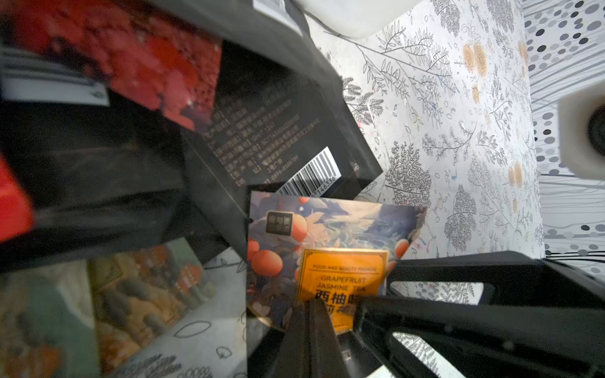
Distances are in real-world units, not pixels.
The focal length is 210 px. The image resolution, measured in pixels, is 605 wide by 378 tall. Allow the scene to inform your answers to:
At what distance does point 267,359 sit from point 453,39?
30.5 centimetres

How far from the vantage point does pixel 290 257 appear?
83 millimetres

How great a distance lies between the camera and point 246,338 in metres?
0.084

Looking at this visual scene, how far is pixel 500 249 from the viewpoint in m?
0.265

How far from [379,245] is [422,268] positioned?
0.129 ft

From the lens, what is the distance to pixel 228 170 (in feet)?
0.238

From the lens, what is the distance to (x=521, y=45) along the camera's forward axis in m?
0.404

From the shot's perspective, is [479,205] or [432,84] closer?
[432,84]

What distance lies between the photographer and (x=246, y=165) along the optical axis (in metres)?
0.076

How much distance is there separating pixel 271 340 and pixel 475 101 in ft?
1.020

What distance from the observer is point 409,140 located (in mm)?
163

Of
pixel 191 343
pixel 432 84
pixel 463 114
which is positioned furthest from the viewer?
pixel 463 114

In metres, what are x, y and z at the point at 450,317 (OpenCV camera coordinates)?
(0.049, 0.041, 0.073)

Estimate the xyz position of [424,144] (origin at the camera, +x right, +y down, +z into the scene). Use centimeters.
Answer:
(9.8, -3.6, 17.6)

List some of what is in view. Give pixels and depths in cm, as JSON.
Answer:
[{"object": "grapefruit sachet", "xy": [330, 235], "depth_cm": 8.3}]

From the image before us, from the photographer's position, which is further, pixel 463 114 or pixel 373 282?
pixel 463 114

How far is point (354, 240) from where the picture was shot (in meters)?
0.086

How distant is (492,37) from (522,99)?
6.16 inches
